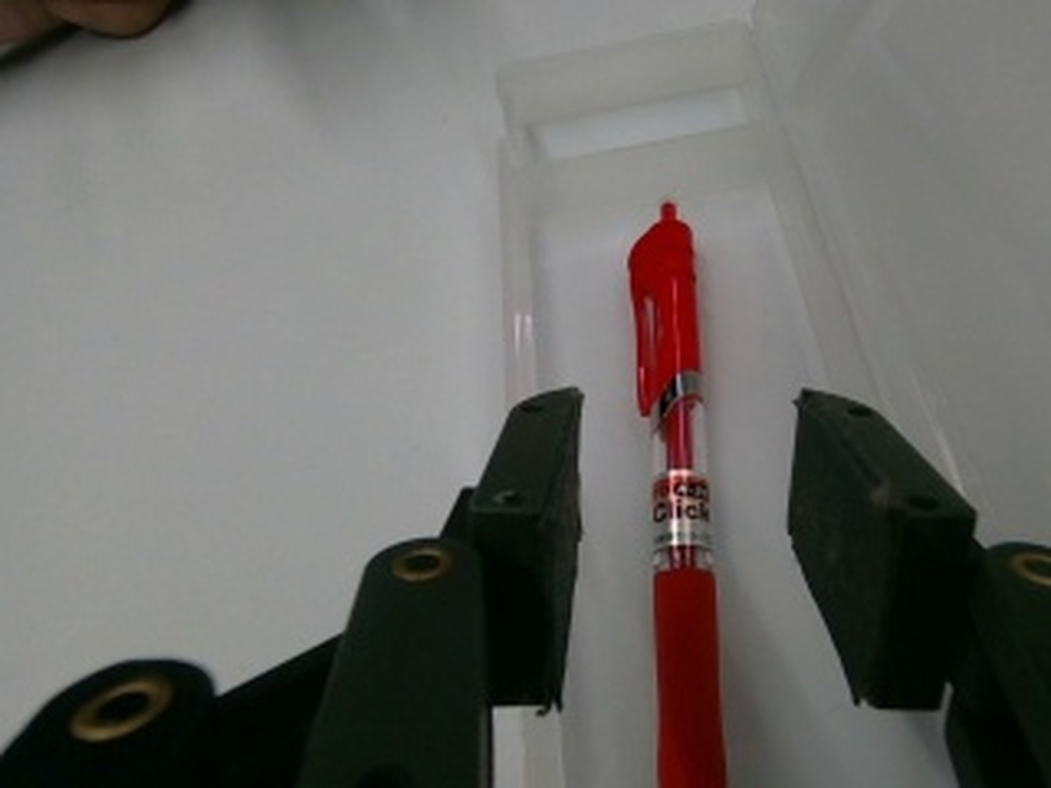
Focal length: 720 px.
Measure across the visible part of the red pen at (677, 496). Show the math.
Physical size ≈ 1.1 cm
Edge pixels: (652, 498), (708, 494)
Size in pixels = √((708 - 652)² + (498 - 494)²) = 56 px
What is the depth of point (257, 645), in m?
0.148
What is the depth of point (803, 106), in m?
0.205
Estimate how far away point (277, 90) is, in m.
0.245
